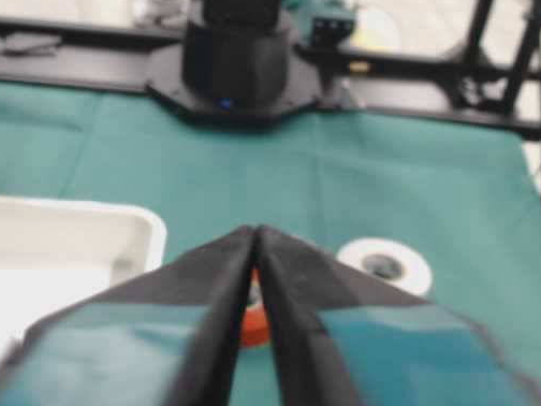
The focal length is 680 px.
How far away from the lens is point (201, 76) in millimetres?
771

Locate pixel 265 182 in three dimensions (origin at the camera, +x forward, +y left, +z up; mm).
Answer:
(679, 5, 21)

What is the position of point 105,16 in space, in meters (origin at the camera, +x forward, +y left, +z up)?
(3.113, 0.756, 0.856)

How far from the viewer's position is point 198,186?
656 mm

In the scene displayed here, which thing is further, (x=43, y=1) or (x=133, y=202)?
(x=43, y=1)

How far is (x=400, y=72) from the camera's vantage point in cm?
93.3

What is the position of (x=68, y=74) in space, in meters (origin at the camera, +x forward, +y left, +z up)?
(0.822, 0.246, 0.156)

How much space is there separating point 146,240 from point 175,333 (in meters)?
0.428

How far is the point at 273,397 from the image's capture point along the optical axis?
18.03 inches

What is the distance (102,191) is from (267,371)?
9.91 inches

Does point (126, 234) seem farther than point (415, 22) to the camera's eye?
No

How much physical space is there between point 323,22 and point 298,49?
52 mm

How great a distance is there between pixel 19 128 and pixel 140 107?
137 millimetres

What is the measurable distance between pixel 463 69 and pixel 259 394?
2.049ft

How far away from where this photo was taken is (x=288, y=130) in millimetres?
772

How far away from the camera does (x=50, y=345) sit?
8.7cm

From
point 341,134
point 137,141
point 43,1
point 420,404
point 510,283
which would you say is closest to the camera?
point 420,404

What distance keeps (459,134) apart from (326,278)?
2.396 feet

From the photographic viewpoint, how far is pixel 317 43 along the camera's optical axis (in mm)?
947

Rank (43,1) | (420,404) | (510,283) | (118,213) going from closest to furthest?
(420,404)
(118,213)
(510,283)
(43,1)

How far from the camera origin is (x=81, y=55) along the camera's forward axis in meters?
0.873

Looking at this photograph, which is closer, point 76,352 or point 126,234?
point 76,352

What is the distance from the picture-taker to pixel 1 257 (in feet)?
1.738
